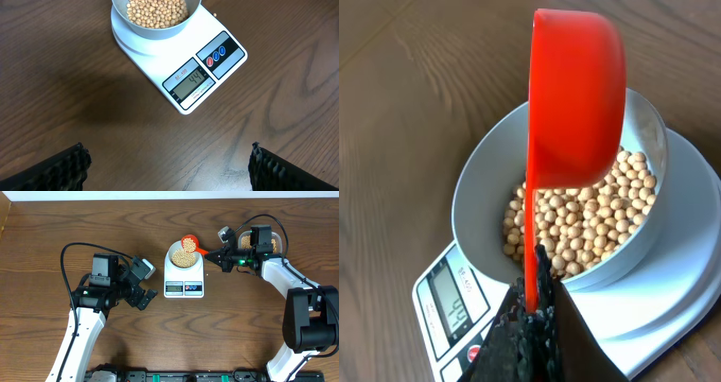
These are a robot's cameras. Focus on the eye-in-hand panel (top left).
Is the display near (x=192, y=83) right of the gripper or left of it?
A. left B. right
B.
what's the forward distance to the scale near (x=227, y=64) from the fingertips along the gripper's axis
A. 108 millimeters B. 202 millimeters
B.
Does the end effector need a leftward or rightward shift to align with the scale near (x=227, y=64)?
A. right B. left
A.
